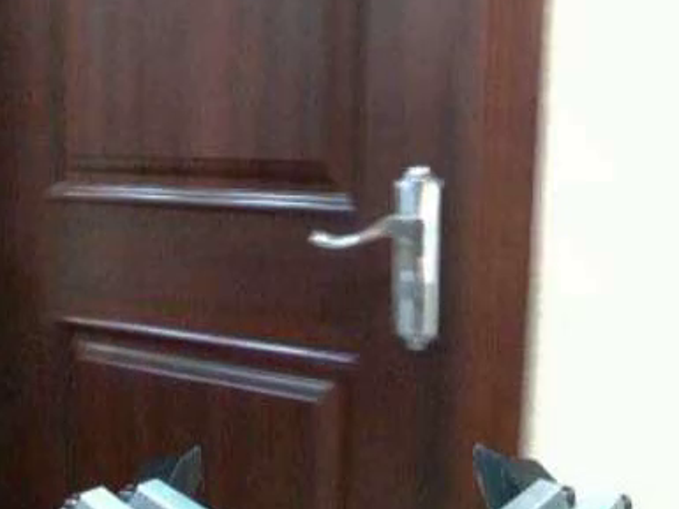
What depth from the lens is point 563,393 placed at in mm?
497

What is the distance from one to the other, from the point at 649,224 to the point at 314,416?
0.382m

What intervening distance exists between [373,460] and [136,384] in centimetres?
32.9

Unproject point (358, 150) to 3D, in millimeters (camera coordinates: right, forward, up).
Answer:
(20, 638, 86)

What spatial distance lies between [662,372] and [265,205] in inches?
16.51

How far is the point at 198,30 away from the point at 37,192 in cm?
30.0

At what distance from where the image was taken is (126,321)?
753mm

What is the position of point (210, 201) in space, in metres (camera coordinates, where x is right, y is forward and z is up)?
(-0.159, 0.701, 0.049)

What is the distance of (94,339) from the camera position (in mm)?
771

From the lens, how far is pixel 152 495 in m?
0.142

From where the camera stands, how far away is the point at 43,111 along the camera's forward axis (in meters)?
0.768

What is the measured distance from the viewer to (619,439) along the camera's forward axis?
0.486 m

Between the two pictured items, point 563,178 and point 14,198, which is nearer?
point 563,178

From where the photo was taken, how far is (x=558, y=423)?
50.0cm

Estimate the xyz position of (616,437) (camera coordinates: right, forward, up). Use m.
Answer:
(0.229, 0.487, -0.114)

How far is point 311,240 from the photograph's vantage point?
0.663 meters

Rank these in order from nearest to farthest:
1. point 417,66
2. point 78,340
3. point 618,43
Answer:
point 618,43, point 417,66, point 78,340

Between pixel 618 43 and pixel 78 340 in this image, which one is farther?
pixel 78 340

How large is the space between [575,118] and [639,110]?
0.149 ft

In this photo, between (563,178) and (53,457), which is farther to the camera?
(53,457)

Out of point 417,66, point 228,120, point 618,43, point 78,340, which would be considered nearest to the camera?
point 618,43

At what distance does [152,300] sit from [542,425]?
0.484m

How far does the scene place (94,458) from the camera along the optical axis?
31.02 inches
